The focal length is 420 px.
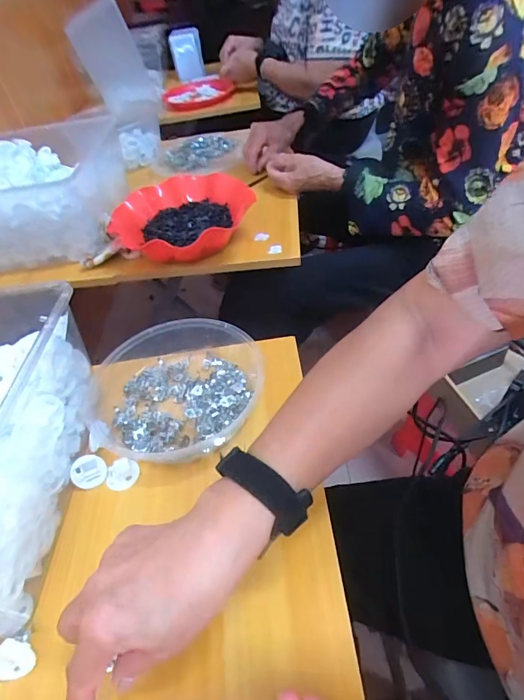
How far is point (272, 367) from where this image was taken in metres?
0.506

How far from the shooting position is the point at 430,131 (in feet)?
2.119

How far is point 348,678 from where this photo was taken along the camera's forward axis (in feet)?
0.993

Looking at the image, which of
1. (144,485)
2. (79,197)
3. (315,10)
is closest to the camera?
(144,485)

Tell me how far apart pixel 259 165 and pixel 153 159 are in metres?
0.269

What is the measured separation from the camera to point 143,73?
1.329 m

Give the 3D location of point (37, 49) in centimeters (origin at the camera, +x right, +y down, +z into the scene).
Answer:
(-55.2, -73.7, 103.8)

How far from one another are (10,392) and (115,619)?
10.94 inches

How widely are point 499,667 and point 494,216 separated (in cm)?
32.8

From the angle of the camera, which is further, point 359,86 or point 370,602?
point 359,86

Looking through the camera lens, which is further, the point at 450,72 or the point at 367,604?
the point at 450,72

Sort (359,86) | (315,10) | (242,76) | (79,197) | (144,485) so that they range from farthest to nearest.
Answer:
1. (242,76)
2. (315,10)
3. (359,86)
4. (79,197)
5. (144,485)

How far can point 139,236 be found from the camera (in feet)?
2.254

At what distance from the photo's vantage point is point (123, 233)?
646 millimetres

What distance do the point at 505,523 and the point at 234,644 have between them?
0.227 metres

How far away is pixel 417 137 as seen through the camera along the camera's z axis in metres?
0.683

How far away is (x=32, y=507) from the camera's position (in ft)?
1.169

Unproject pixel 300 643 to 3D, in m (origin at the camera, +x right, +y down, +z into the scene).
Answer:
(0.029, 0.221, 0.318)

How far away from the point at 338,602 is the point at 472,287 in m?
0.258

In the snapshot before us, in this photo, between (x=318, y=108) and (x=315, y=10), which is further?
(x=315, y=10)

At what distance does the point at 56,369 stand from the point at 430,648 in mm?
474

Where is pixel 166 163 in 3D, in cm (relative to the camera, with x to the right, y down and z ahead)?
(-21.7, -42.3, 95.8)

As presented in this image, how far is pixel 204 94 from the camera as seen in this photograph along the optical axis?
4.353ft
